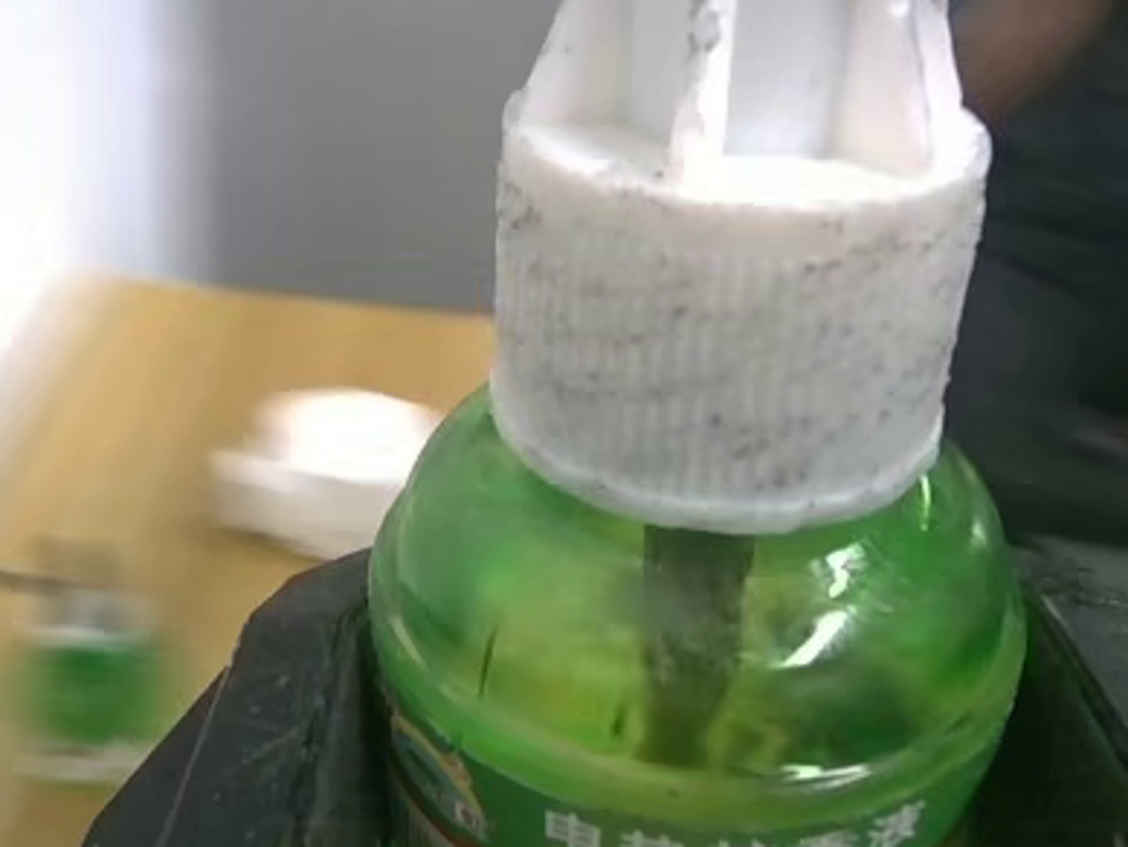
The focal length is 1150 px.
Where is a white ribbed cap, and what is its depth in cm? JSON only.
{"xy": [746, 158], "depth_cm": 5.7}
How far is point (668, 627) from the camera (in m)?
0.062
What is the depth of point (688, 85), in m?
0.055
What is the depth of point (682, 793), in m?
0.062
